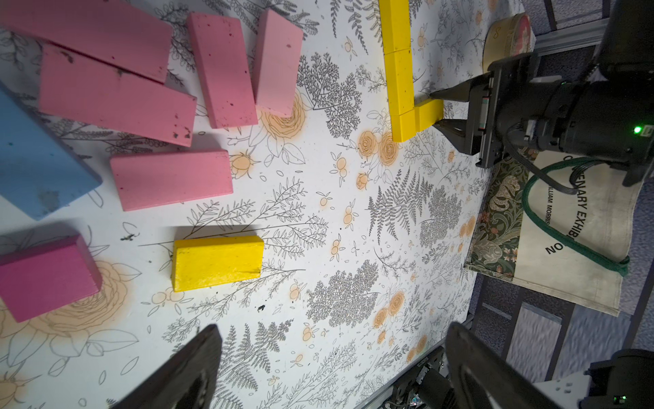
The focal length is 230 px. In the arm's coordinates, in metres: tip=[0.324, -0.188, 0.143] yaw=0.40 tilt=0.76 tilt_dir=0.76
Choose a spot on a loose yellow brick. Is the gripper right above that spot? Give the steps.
Loose yellow brick: pixel (218, 262)
Where the gripper would land: (236, 249)
Error right in the image ~ -0.013 m
Error up in the image ~ -0.006 m
Image right, in the arm's axes = (cos(yaw), sin(yaw)) = (cos(0.40), sin(0.40)) = (0.921, 0.389)
Image up, in the arm's axes = (-sin(yaw), cos(yaw)) = (-0.389, 0.921)
Move = error right * image right + error up * image up = -0.013 * (0.921, 0.389) + (-0.006) * (-0.389, 0.921) = (-0.010, -0.011) m
Target = tip + move = (0.324, -0.188) + (-0.010, -0.011) = (0.314, -0.199) m
Length of the move = sqrt((-0.010)**2 + (-0.011)**2) = 0.015 m
Lined up (within 0.02 m)? 0.015 < 0.02, so yes
